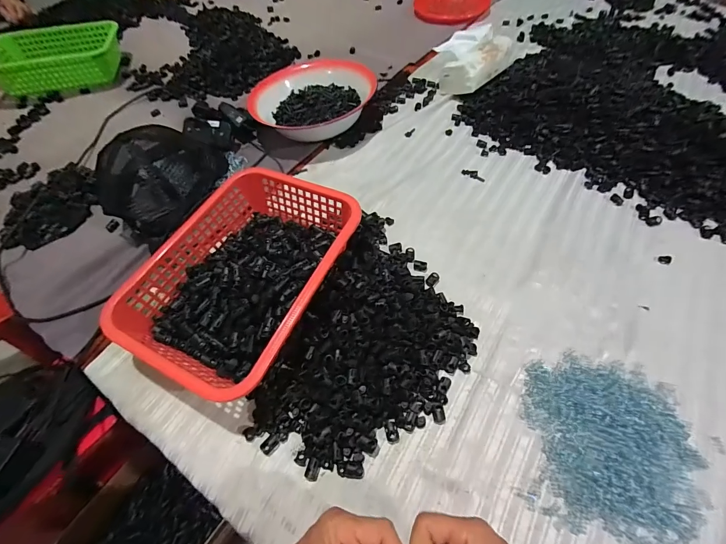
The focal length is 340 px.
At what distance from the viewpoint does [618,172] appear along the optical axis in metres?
0.572

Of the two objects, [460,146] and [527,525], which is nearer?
[527,525]

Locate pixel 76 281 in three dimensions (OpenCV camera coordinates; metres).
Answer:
(-0.429, 0.014, 0.505)

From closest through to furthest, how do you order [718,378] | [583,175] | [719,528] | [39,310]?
1. [719,528]
2. [718,378]
3. [39,310]
4. [583,175]

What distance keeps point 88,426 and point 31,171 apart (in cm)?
50.4

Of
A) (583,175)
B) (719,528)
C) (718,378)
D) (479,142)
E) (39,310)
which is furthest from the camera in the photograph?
(479,142)

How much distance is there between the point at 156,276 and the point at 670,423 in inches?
24.56

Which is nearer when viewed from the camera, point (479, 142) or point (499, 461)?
point (499, 461)

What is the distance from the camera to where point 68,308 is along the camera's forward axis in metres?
0.484

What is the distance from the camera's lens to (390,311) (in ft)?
1.384

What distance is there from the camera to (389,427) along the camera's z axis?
0.378 meters

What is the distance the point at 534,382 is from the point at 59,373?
0.817m

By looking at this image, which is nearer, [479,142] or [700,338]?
[700,338]

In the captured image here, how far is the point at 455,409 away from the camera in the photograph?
1.288 feet

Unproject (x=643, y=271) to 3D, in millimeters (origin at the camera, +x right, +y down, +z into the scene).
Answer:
(400, -1, 480)

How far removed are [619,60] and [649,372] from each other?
0.719 m

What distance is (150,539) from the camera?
0.666m

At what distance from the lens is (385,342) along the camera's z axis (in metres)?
0.403

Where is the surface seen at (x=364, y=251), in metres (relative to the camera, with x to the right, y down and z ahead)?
(0.002, -0.029, 0.486)

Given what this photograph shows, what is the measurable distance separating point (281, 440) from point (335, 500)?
0.085 metres

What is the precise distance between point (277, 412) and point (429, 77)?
2.544 feet

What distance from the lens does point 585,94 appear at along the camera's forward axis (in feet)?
2.015

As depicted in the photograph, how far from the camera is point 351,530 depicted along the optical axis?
0.842 ft
